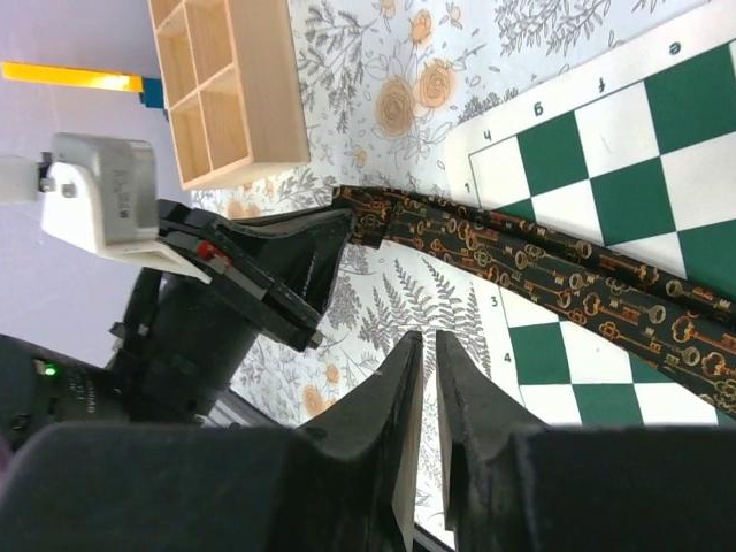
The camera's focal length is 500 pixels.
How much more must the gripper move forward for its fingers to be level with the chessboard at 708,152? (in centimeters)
Looking down the gripper's axis, the fingertips are behind the chessboard at 708,152 by 10.5 cm.
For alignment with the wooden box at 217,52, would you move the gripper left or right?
Relative to the end effector, the wooden box at 217,52 falls on the left.
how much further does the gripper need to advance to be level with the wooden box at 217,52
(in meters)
In the gripper's forward direction, the gap from the tips to the wooden box at 217,52 measures 0.356 m.
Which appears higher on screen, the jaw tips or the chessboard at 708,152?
The chessboard at 708,152 is higher in the photo.
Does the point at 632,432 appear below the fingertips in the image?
Yes.
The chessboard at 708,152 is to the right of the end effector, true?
yes
